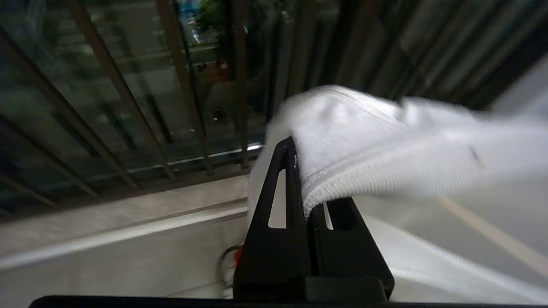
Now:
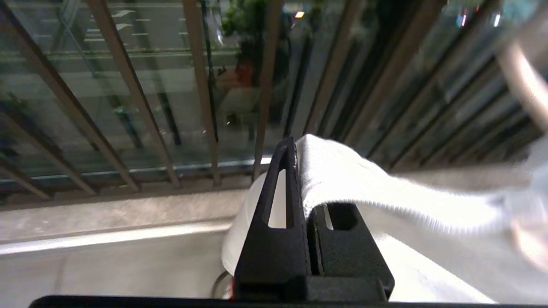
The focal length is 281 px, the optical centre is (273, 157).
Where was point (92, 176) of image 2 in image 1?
[94, 180]
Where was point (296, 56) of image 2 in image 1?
[267, 46]
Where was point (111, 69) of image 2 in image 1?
[100, 76]
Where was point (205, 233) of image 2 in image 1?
[206, 221]
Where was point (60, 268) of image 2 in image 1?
[75, 270]
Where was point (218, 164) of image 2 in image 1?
[209, 156]
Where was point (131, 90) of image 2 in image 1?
[121, 94]
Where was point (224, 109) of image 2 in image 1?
[209, 105]
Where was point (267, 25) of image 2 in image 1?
[236, 22]
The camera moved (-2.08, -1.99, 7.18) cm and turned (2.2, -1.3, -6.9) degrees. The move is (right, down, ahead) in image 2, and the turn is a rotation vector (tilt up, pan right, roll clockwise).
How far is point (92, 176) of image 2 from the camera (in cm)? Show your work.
Match in image 1: (94, 180)
Lens distortion: small
Without the rotation = (94, 180) rotated by (-2.2, 1.3, 6.9) degrees = (100, 169)
Disparity in x = 100 - 92 = 8 px, too small to triangulate
Depth by eye ~ 88.5 cm
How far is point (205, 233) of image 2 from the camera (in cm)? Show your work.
Match in image 1: (206, 221)
Lens distortion: small
Without the rotation = (206, 221) rotated by (-2.2, 1.3, 6.9) degrees = (204, 224)
Disparity in y = 224 - 233 = -9 px, too small to triangulate
Depth by eye ~ 115.8 cm
